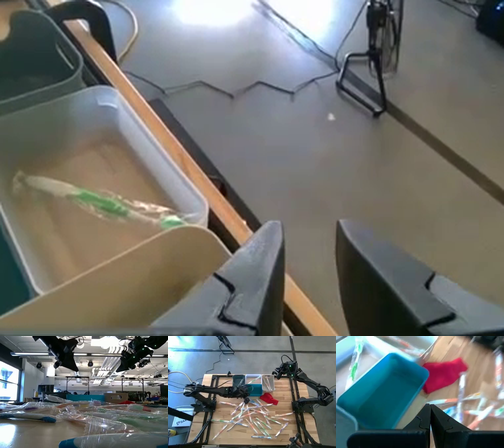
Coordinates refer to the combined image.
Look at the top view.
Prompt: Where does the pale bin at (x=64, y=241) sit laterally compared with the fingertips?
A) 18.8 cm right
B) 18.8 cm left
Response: B

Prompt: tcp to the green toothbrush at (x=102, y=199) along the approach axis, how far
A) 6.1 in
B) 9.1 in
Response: B

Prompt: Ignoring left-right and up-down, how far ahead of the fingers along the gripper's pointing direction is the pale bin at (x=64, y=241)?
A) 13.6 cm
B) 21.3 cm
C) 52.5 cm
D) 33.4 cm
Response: B

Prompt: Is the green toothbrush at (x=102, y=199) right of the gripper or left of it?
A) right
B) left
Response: B

